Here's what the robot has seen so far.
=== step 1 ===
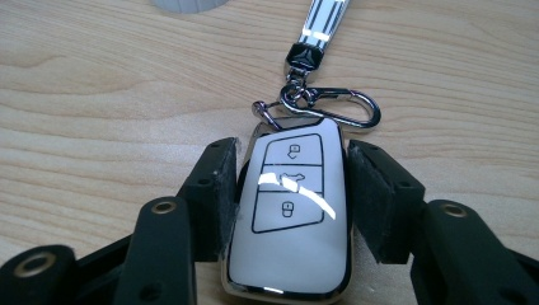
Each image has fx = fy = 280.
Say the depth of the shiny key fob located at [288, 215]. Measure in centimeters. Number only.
8.0

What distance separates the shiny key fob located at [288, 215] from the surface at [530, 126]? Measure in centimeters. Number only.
12.8

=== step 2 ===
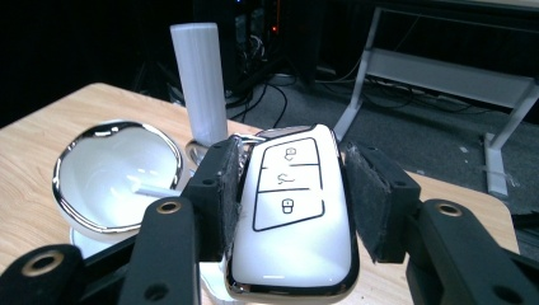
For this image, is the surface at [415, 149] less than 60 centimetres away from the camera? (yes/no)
no

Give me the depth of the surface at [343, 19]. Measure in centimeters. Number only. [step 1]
16.0

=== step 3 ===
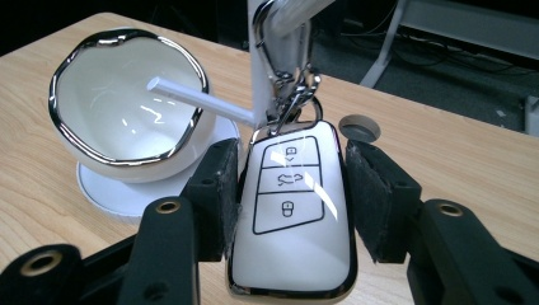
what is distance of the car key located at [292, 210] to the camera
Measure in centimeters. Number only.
8.9

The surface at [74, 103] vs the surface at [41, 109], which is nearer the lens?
surface at [74, 103]

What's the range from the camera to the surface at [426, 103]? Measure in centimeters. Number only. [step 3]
137.5

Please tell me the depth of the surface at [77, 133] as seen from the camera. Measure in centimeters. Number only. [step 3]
22.2

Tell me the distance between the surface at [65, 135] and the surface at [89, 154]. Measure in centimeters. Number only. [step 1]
1.7

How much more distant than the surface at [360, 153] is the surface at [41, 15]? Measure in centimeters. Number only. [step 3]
84.0

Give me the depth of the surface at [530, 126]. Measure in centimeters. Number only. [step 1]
12.7

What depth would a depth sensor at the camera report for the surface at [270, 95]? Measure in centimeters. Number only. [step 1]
13.3

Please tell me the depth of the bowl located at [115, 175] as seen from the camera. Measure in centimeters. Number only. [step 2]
33.3

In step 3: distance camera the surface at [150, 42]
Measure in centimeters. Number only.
23.6

